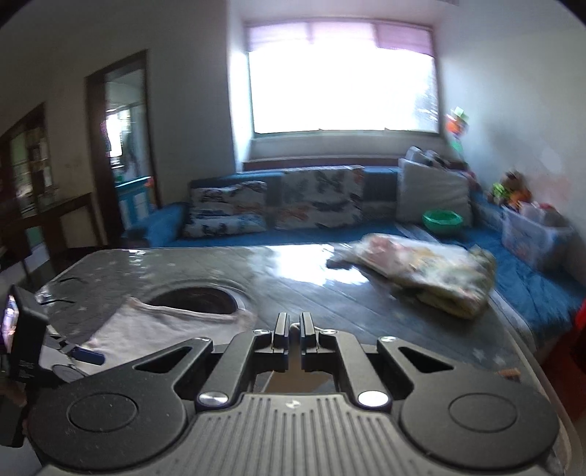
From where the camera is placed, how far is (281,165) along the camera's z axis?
2.222 metres

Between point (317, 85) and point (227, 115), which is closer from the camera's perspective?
point (227, 115)

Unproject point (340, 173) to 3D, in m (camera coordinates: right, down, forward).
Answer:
(0.335, -0.572, 1.846)

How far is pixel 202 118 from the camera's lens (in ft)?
6.353

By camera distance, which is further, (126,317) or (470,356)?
(126,317)

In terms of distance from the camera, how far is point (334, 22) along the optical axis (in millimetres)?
2024

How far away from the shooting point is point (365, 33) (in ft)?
6.735

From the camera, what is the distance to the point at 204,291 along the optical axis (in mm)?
552

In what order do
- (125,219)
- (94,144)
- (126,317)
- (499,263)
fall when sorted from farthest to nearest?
1. (125,219)
2. (94,144)
3. (499,263)
4. (126,317)

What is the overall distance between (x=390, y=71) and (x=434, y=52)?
0.612m

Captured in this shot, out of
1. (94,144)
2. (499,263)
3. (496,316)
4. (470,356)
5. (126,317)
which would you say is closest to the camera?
(470,356)

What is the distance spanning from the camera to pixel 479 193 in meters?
1.753

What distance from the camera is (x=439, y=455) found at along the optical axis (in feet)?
0.114

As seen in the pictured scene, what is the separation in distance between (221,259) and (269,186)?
137.4 centimetres

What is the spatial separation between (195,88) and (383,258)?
2112 millimetres

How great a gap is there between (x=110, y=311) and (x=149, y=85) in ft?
7.386

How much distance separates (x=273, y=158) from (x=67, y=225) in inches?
99.15

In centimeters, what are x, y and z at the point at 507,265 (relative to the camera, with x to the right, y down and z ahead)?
(109.3, 5.8, 107.2)

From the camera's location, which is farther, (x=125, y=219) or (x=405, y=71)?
(x=125, y=219)

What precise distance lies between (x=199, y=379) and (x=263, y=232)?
178.4 cm

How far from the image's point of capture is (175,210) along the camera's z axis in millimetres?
1853

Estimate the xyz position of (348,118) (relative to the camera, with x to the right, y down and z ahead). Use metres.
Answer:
(0.564, -1.397, 2.514)

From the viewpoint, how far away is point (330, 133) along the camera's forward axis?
8.116 feet
